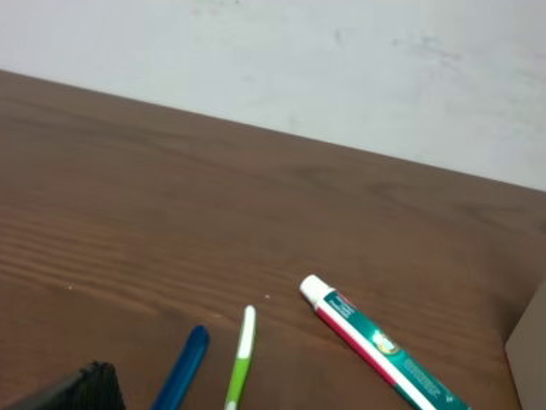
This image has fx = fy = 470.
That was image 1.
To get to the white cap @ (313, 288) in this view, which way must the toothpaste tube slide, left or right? left
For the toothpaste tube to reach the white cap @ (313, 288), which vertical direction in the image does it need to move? up
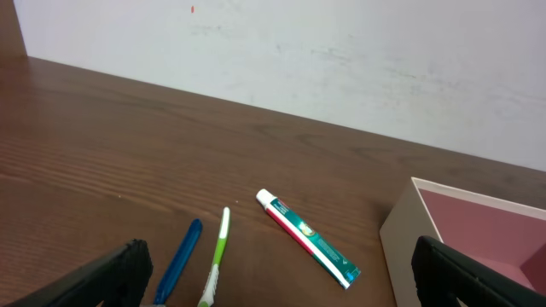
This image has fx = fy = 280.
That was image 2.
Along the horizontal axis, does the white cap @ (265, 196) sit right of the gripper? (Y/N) N
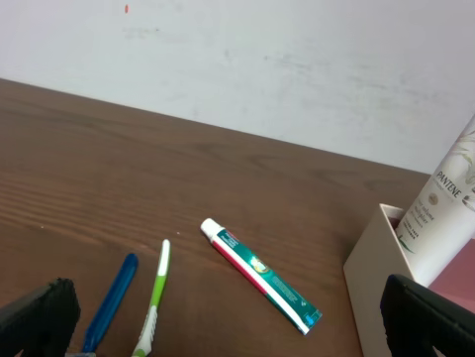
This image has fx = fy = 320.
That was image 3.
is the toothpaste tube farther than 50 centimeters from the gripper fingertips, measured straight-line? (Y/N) N
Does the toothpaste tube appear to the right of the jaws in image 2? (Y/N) Y
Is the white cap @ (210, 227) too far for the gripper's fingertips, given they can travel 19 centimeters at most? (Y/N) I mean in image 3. Y
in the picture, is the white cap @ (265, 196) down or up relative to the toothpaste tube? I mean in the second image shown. up
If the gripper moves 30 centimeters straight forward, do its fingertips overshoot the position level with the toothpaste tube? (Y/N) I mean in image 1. Y
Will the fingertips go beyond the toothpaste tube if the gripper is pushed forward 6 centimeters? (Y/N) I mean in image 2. N
